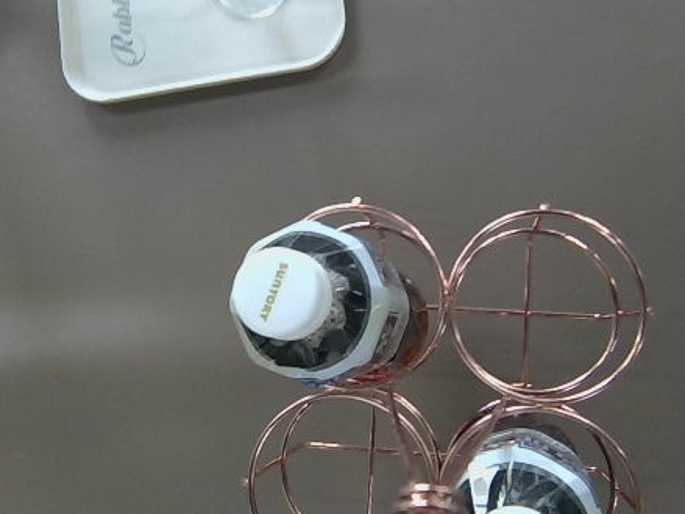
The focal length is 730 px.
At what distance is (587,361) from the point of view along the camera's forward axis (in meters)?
0.493

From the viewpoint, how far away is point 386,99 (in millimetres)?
517

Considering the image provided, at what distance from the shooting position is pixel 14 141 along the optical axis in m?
0.551

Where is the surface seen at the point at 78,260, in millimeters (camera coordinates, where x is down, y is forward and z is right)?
(2, 543, -196)

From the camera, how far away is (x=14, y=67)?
0.553 metres

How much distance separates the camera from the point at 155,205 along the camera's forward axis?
1.762ft

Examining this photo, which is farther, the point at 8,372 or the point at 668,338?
the point at 8,372

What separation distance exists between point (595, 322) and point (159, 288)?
310mm

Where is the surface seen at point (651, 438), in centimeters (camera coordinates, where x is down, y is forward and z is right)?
(12.2, 48.5, 20.7)

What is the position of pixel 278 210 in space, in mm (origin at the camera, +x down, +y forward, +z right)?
(-34, 525, -46)

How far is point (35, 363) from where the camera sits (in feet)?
1.786

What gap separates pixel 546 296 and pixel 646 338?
0.071 m

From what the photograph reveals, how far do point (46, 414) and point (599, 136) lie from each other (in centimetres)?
44.7

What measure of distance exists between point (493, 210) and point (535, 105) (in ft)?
0.256

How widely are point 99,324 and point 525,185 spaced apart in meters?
0.325

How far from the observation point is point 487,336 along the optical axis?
1.647 feet

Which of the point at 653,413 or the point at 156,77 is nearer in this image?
the point at 653,413

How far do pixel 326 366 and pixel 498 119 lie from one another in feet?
0.908

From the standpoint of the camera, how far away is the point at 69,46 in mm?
549

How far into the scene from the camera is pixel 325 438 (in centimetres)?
51.4

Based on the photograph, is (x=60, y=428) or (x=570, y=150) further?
(x=60, y=428)
